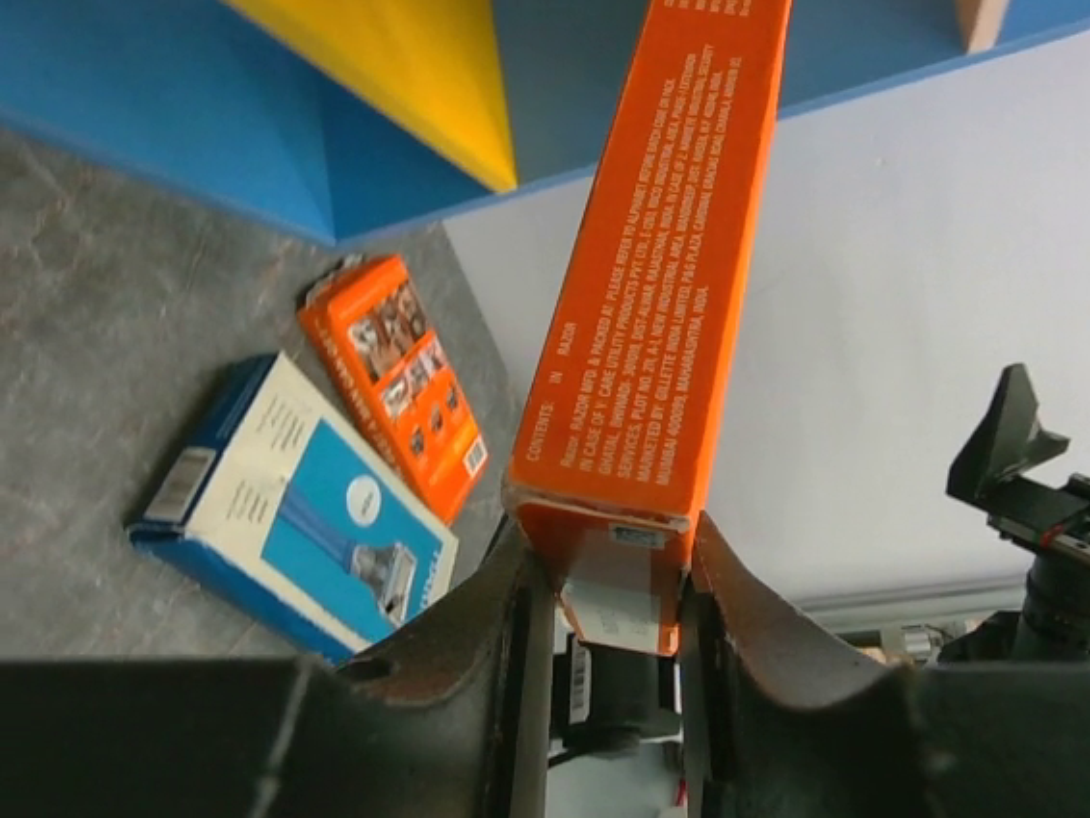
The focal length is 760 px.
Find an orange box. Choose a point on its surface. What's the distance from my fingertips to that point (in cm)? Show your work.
Where the fingertips would meet: pixel (619, 520), depth ≈ 14.9 cm
Orange box: pixel (613, 451), depth ≈ 9.2 cm
Ahead = object depth − fingertip depth = 9.2 − 14.9 = -5.7 cm
Right of the fingertips ≈ 0.0 cm
Down from the fingertips ≈ -1.6 cm
Total distance = √(ahead² + right² + down²) = √((-5.7)² + 0.0² + (-1.6)²) = 5.9 cm
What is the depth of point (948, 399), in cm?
73.0
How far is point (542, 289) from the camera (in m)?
0.70
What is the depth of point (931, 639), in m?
0.86
